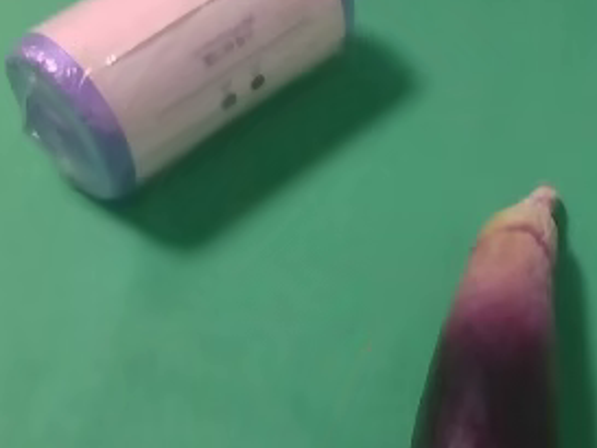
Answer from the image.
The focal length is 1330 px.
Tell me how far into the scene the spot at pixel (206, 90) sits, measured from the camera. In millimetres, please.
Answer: Approx. 441 millimetres
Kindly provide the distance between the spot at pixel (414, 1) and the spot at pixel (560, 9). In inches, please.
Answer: Approx. 2.3 inches
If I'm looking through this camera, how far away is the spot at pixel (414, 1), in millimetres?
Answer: Approx. 519 millimetres
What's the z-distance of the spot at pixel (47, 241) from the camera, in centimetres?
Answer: Approx. 45.4 centimetres
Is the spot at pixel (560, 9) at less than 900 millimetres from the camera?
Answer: Yes
